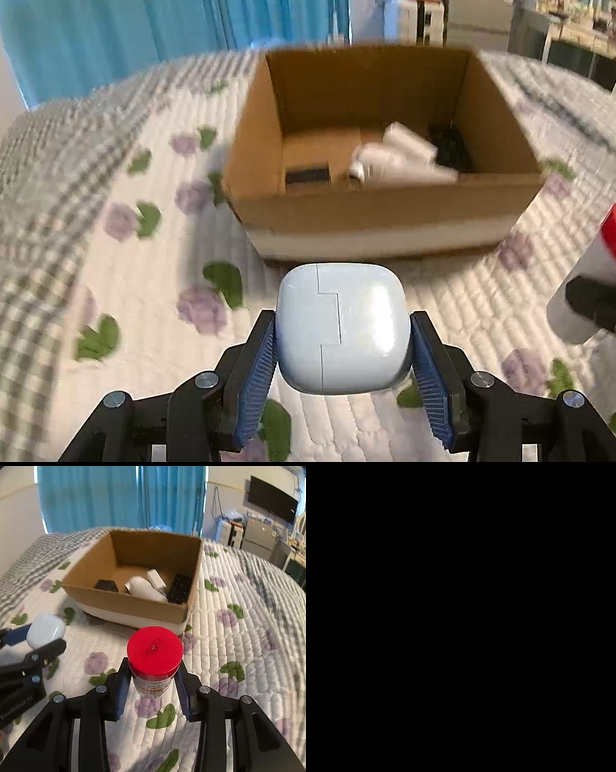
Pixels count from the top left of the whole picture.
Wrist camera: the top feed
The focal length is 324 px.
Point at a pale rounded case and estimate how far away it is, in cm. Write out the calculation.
Position in the image: (343, 327)
Edge pixels: (275, 331), (411, 327)
Apparent span = √((411 - 275)² + (331 - 327)²) = 136 px
Physical span ≈ 4.6 cm
Depth = focal length · physical span / apparent span = 324 · 4.6 / 136 = 11.0 cm
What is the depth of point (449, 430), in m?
0.065
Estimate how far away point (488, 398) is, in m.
0.067
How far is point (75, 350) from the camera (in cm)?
13.6
